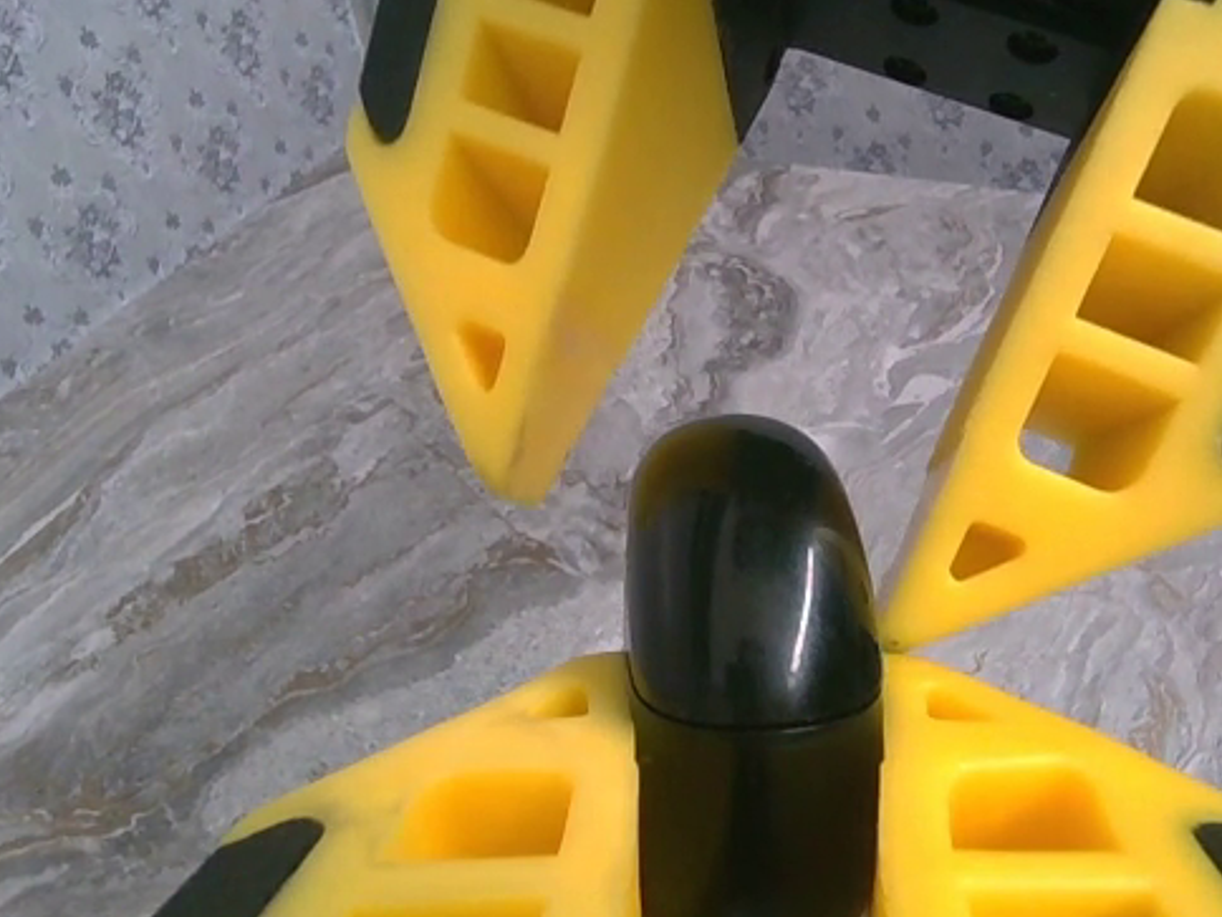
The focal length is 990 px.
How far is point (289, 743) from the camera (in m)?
0.380
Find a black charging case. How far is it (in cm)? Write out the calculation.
Position in the image: (753, 675)
Edge pixels: (630, 691), (879, 674)
Apparent size = sqrt((879 - 630)^2 + (691 - 674)^2) = 250 px
True size ≈ 1.9 cm
Depth = focal length * true size / apparent size = 990 * 1.9 / 250 = 7.5 cm
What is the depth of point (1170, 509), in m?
0.083
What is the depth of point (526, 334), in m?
0.093
